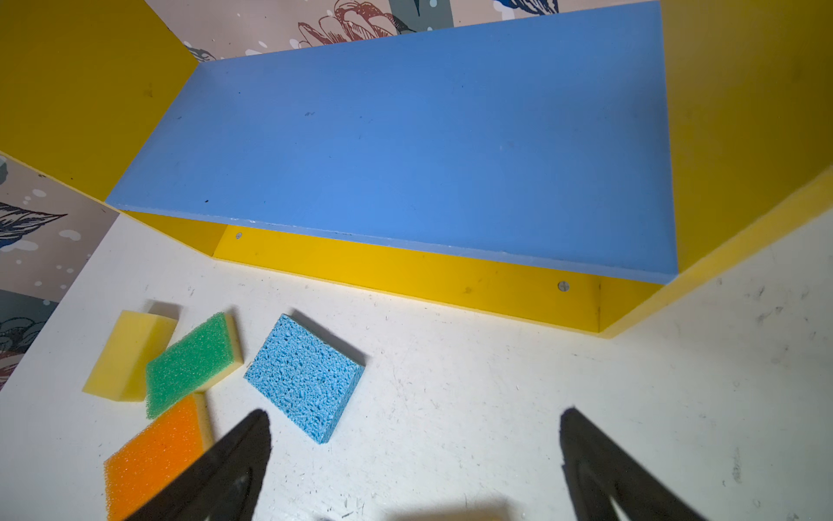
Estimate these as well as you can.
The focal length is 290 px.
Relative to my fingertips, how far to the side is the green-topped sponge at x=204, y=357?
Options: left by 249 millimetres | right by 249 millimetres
left by 249 millimetres
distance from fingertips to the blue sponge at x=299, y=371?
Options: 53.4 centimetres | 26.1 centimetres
26.1 centimetres
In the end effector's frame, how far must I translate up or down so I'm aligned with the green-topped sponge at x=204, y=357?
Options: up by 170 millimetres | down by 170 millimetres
down by 170 millimetres
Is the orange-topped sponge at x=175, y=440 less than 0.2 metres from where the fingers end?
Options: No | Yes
No
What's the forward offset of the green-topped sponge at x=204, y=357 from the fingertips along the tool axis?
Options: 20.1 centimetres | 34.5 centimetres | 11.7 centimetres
20.1 centimetres
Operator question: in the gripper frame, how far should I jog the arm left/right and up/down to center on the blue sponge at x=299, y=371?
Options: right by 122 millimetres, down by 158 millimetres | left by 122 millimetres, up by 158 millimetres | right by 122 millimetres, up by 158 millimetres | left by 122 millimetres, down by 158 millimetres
left by 122 millimetres, down by 158 millimetres
